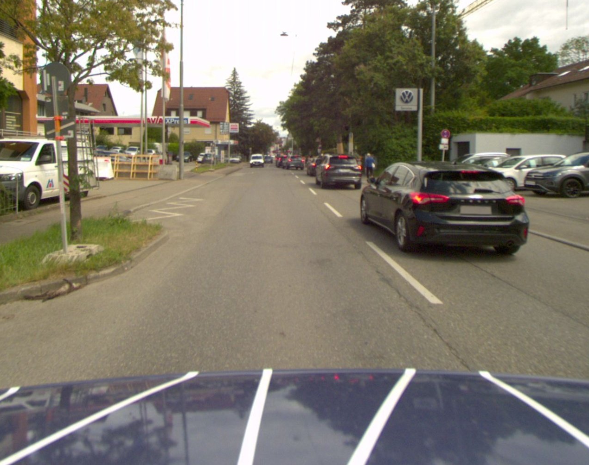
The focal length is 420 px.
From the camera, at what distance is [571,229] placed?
9.71 meters

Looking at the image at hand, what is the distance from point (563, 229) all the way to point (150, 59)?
9309 millimetres

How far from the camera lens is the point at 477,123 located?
93.9 ft

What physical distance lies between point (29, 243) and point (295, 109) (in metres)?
57.7

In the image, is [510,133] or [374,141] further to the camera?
[374,141]

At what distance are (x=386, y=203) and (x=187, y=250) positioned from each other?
11.9 ft

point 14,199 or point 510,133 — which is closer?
point 14,199

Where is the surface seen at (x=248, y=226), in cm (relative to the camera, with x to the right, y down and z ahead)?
(-110, -17, 989)

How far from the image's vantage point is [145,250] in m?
6.93

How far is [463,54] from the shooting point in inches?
1107

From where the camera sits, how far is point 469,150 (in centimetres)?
2735

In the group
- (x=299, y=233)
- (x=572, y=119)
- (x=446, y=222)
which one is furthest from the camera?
(x=572, y=119)

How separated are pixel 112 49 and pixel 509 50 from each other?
292ft

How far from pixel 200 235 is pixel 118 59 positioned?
150 inches

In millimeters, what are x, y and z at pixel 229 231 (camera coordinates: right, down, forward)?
(-1459, -56, 9301)

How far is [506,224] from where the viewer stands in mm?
5970

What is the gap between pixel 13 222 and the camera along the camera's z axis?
9.23 meters

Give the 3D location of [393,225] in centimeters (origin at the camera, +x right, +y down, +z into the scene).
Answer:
(160, -16, 720)

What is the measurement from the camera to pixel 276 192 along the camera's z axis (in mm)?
18322

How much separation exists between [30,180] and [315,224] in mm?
7337

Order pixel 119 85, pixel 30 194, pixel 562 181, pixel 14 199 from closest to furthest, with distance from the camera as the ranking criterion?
pixel 119 85 → pixel 14 199 → pixel 30 194 → pixel 562 181

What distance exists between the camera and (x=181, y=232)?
9.18m
